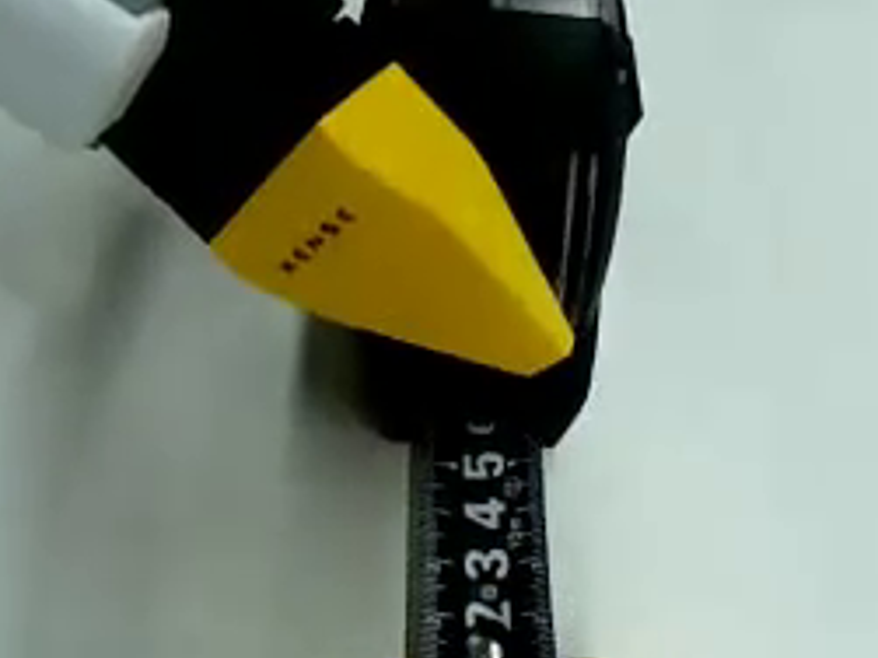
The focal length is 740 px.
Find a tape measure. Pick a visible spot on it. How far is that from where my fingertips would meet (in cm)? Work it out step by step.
Where the fingertips would meet: pixel (527, 654), depth: about 12.5 cm
Tape measure: pixel (484, 652), depth: about 10.9 cm
Forward = object depth - fingertip depth = 10.9 - 12.5 = -1.6 cm
Right of the fingertips: about -0.7 cm
Down from the fingertips: about -0.9 cm
Total distance = sqrt(forward^2 + right^2 + down^2) = sqrt((-1.6)^2 + (-0.7)^2 + (-0.9)^2) = 2.0 cm
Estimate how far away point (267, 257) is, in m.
0.087
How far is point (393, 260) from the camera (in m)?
0.090
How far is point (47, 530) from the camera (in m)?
0.138
